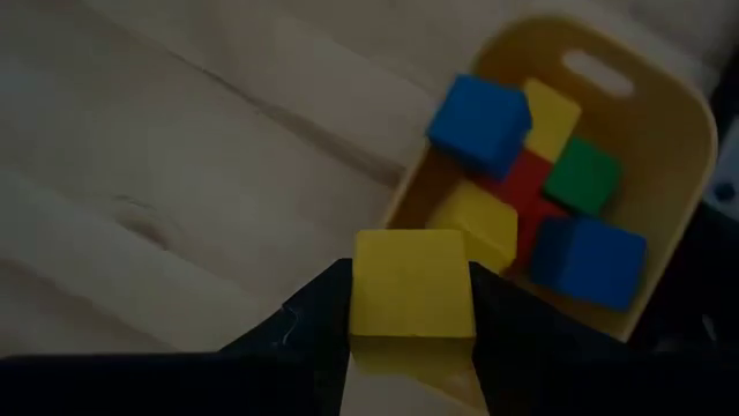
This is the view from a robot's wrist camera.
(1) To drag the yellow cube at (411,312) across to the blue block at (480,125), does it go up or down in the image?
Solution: up
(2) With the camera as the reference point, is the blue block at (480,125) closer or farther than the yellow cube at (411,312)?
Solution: farther
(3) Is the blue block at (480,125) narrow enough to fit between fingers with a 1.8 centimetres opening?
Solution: no
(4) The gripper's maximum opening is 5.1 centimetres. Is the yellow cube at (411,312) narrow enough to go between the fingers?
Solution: yes
